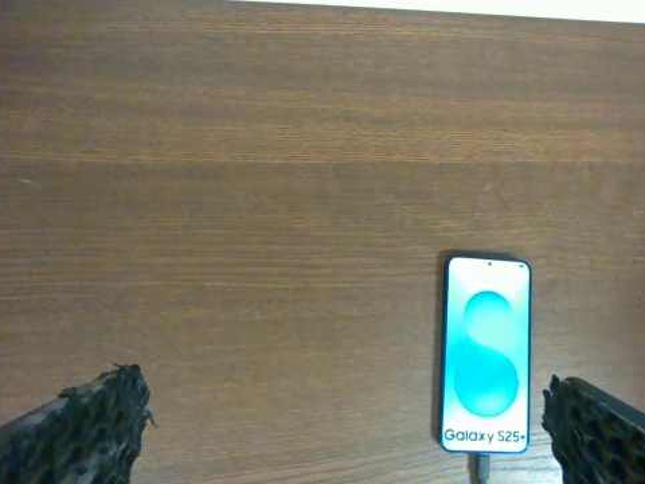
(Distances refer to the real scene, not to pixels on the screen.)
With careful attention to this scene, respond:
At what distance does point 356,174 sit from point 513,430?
0.25m

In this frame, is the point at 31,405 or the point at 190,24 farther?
the point at 190,24

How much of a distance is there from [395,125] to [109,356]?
0.30 metres

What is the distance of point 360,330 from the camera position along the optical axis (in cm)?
35.8

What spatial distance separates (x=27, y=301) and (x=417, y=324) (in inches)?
11.98

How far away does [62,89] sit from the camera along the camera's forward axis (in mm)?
371

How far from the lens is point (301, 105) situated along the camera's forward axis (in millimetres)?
383

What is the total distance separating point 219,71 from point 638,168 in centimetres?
40.1

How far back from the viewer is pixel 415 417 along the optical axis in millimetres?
351

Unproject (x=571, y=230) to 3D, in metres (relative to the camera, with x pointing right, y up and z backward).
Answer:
(0.229, 0.011, -0.383)

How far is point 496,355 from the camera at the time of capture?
0.35 metres

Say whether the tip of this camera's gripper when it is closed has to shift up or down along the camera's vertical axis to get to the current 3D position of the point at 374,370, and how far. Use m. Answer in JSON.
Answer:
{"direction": "down", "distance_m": 0.071}

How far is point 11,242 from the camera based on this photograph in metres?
0.35

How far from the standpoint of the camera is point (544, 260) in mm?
377

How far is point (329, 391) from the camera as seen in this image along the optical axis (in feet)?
1.15

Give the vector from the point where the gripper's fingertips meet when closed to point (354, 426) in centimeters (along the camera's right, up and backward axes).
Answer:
(2.0, -11.4, -25.1)

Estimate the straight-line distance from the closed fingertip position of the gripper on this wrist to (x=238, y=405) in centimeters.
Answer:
27.5

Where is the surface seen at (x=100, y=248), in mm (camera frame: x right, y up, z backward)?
(-174, -5, -355)

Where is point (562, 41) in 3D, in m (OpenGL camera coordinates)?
(0.237, 0.199, -0.411)

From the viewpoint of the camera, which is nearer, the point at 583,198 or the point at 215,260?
the point at 215,260

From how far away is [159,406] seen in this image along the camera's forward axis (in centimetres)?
34.0

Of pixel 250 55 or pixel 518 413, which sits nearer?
pixel 518 413

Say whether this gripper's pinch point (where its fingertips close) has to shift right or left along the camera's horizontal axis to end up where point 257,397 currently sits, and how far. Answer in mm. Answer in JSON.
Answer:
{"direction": "left", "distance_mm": 56}

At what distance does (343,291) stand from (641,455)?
29.9cm

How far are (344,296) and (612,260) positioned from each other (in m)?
0.25
